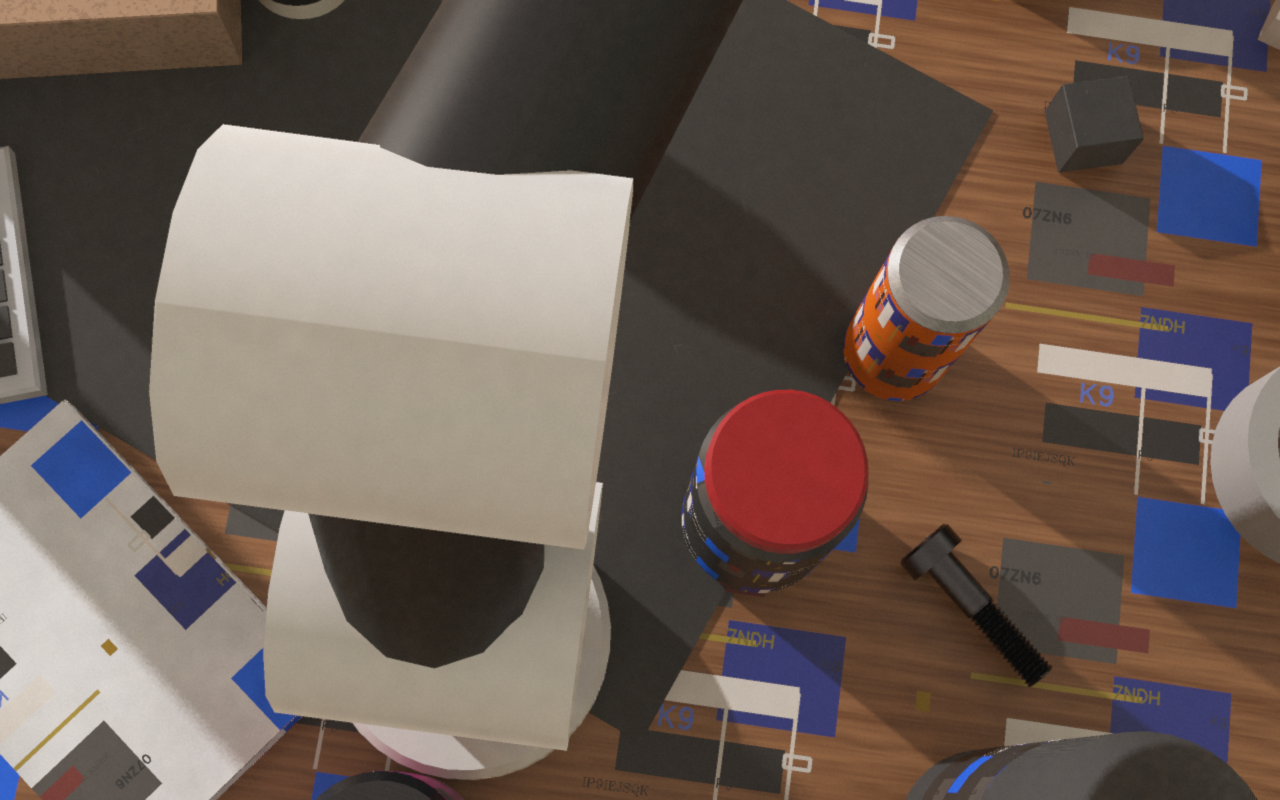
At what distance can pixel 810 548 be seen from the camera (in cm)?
68.8

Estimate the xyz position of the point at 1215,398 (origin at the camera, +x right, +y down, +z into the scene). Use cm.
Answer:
(29.3, -0.1, 84.2)

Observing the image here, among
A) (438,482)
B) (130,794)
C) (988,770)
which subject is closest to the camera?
(438,482)

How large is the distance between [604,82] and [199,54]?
1.526ft

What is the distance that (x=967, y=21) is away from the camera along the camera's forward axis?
88.6 centimetres

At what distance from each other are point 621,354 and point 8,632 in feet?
1.055

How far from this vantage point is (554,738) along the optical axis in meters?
0.600

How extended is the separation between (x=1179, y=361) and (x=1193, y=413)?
0.028 metres

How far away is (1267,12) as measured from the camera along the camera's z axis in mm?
893

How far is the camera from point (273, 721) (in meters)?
0.770

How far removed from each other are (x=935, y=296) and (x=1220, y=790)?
249 millimetres

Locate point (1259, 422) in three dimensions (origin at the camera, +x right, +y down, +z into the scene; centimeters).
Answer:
(29.6, 1.1, 79.0)

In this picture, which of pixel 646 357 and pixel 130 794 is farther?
pixel 646 357

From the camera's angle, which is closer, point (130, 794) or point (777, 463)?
point (777, 463)

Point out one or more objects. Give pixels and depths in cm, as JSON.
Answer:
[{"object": "can", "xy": [925, 307], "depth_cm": 70.6}, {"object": "bolt", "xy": [974, 601], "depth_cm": 79.1}]

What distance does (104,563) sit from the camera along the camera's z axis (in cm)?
78.5

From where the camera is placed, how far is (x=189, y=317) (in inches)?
15.69

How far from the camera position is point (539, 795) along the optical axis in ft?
2.575
